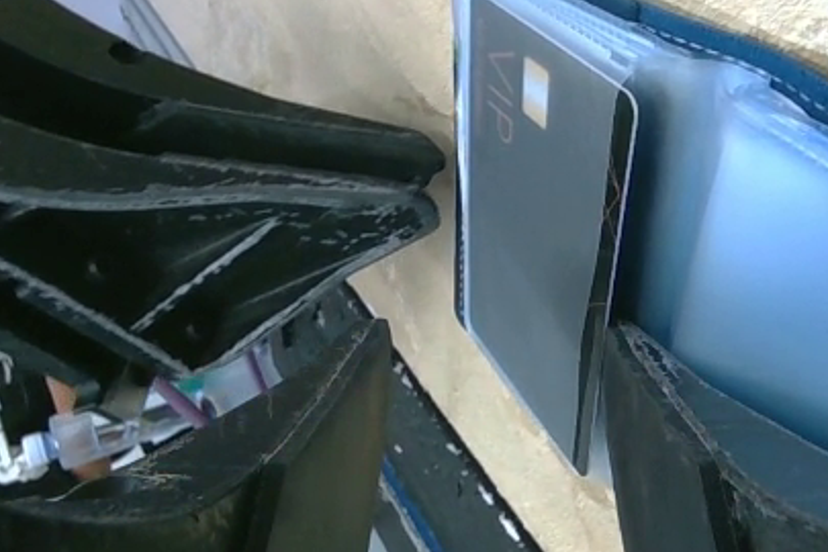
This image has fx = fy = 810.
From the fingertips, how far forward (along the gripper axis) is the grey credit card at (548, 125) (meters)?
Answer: 0.022
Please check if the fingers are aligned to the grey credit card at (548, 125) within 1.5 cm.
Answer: no
